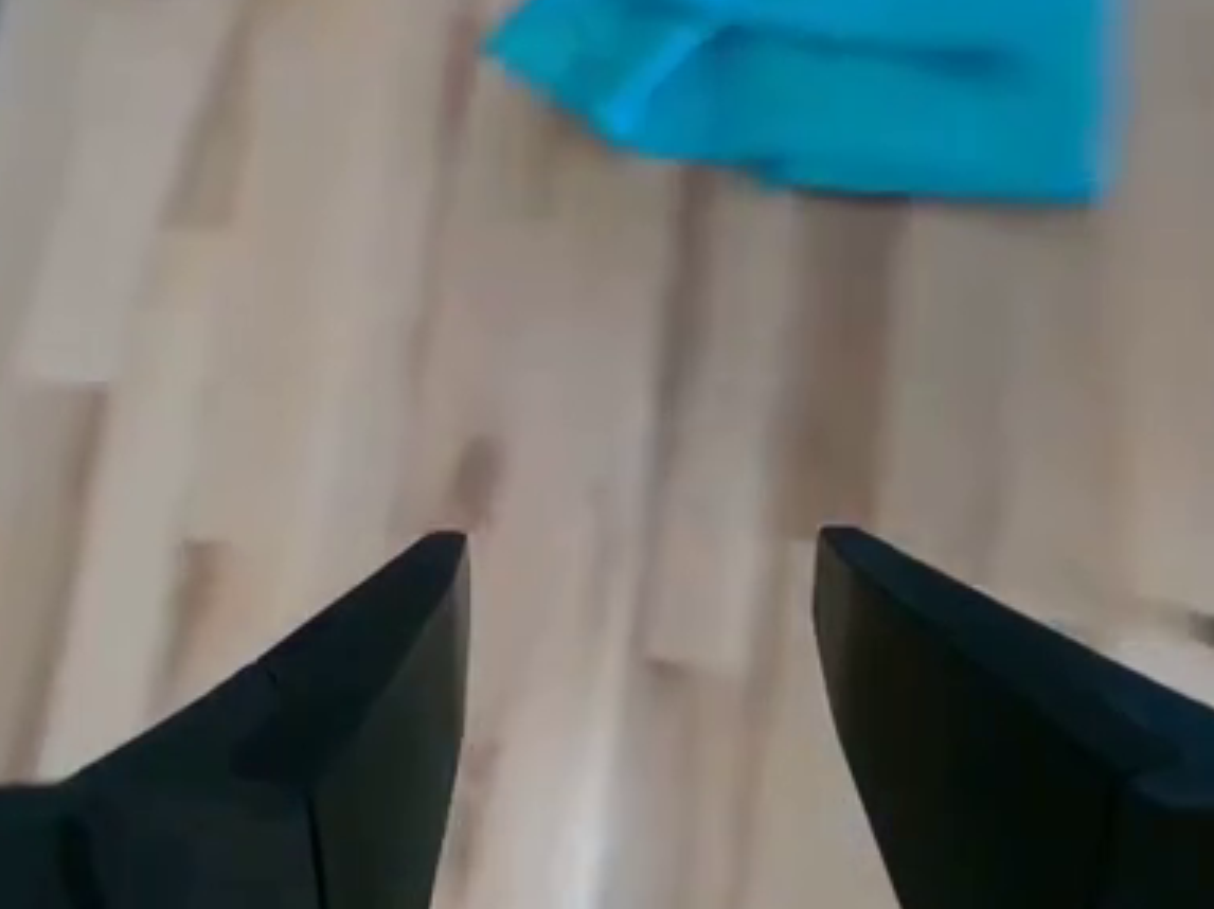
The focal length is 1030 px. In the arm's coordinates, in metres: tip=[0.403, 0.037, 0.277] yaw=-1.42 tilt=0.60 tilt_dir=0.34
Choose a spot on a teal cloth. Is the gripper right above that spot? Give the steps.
Teal cloth: pixel (850, 42)
Spot straight below the gripper: (680, 620)
Offset right in the picture ≈ 0.069 m
Offset up in the picture ≈ 0.215 m
Picture right, in the arm's axes = (cos(yaw), sin(yaw)) = (cos(-1.42), sin(-1.42)) = (0.150, -0.989)
Picture up, in the arm's axes = (-sin(yaw), cos(yaw)) = (0.989, 0.150)
Move = offset right * picture right + offset up * picture up = 0.069 * (0.150, -0.989) + 0.215 * (0.989, 0.150) = (0.223, -0.036) m
New position = tip + move = (0.403, 0.037) + (0.223, -0.036) = (0.626, 0.001) m
Length of the move = sqrt(0.223^2 + (-0.036)^2) = 0.226 m
Lined up (within 0.02 m)? 0.226 >= 0.02, so no
